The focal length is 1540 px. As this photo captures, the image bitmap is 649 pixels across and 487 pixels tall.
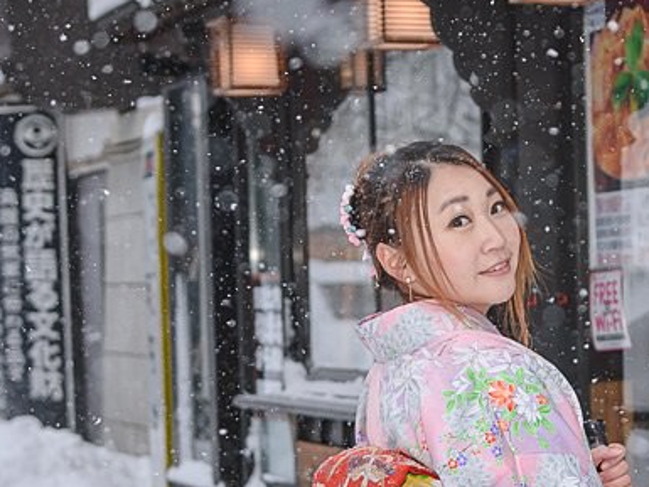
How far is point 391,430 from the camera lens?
10.7 feet

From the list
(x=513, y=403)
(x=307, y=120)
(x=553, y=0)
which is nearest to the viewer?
(x=513, y=403)

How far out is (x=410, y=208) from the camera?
3378mm

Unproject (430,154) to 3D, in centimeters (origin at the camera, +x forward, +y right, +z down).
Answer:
(342, 24, -20)

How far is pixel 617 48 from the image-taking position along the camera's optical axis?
732cm

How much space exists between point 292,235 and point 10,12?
5853 millimetres

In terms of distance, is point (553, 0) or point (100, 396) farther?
point (100, 396)

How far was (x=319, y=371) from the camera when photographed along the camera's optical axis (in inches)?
429

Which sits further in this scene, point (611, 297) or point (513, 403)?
point (611, 297)

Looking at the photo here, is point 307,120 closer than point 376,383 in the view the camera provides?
No

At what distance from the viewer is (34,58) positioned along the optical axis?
51.9 feet

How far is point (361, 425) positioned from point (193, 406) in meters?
9.45

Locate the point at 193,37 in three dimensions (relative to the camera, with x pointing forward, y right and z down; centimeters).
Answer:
(1191, -97, -154)

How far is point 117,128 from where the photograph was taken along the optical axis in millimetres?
17285

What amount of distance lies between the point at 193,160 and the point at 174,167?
0.41 meters

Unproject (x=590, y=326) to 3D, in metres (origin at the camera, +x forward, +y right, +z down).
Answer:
(7.55, 1.32, 0.41)

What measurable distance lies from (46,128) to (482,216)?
16.9 m

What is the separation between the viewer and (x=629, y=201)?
7.22 m

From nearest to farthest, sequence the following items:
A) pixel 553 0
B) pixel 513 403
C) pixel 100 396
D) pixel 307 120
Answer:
pixel 513 403, pixel 553 0, pixel 307 120, pixel 100 396

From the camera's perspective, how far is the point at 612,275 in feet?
24.3

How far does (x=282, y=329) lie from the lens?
11314 mm

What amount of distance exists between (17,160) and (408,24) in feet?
39.1

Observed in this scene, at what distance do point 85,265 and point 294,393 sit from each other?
978 cm
